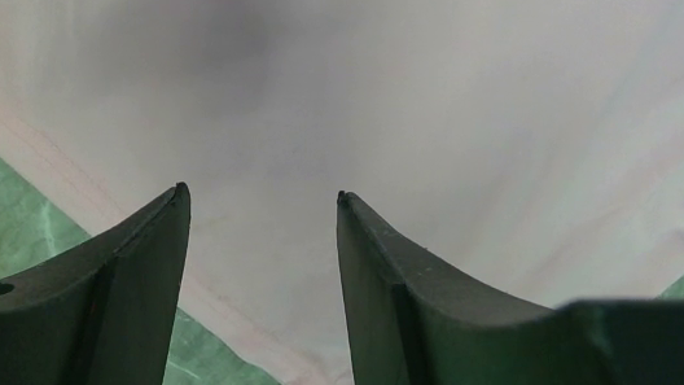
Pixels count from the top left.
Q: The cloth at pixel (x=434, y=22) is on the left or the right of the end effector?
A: right
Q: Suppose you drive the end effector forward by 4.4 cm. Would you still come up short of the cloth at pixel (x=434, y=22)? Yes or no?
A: yes
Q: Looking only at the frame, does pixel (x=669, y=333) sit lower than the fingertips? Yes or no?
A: yes
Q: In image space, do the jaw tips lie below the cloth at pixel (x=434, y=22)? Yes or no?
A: yes
